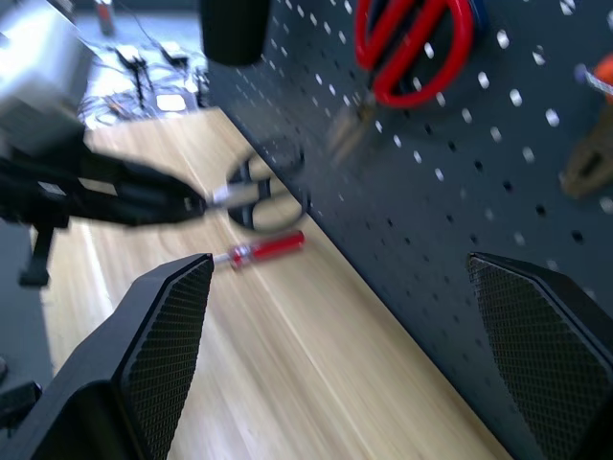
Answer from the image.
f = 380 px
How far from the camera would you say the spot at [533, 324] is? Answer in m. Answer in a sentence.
Seen from the camera, the spot at [533, 324] lies at a depth of 0.075 m.
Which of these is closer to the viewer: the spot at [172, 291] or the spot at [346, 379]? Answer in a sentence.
Of the spot at [346, 379] and the spot at [172, 291], the one nearer the lens is the spot at [172, 291].
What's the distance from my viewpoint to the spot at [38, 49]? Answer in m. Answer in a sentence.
The spot at [38, 49] has a depth from the camera of 0.169 m.
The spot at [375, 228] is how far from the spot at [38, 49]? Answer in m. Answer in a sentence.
The spot at [38, 49] and the spot at [375, 228] are 0.318 m apart.
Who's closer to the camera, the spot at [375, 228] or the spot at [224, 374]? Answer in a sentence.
Looking at the spot at [375, 228] and the spot at [224, 374], what sits nearer the lens is the spot at [224, 374].
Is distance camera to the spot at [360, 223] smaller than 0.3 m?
Nope
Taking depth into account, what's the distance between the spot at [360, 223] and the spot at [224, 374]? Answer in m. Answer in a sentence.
Between the spot at [360, 223] and the spot at [224, 374], the distance is 0.211 m.
